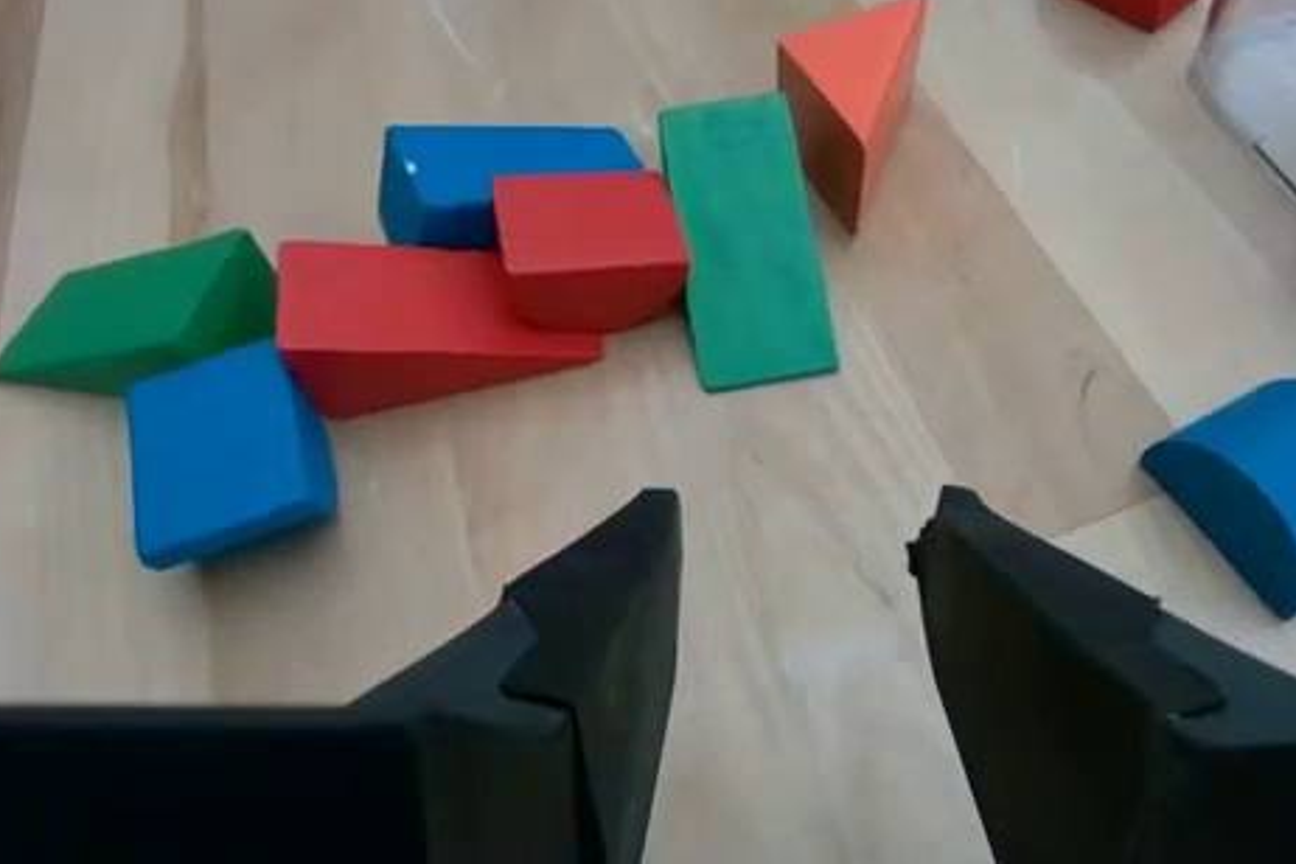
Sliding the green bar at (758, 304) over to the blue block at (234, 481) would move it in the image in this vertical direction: down.
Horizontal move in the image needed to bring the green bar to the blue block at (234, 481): left.
